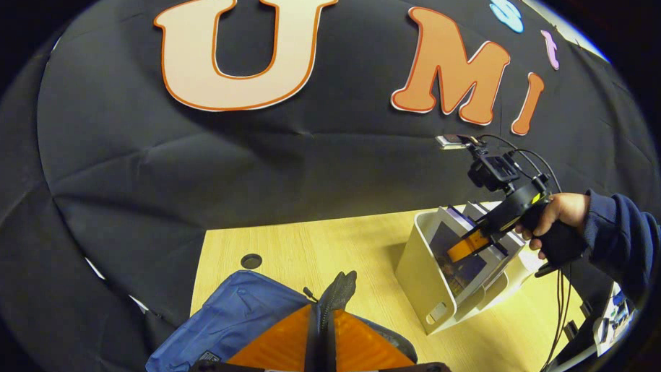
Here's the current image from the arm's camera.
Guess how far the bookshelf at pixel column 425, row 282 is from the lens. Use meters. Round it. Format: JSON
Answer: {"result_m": 0.42}
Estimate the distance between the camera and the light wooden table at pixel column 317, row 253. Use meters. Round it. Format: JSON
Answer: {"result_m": 0.61}
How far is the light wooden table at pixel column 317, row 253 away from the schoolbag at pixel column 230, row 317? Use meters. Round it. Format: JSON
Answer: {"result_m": 0.33}
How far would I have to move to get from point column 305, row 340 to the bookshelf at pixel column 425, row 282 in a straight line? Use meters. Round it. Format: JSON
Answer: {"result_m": 0.43}
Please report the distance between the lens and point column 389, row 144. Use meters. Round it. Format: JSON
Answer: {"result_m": 0.56}
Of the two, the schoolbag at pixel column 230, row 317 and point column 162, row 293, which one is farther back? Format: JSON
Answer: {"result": "point column 162, row 293"}
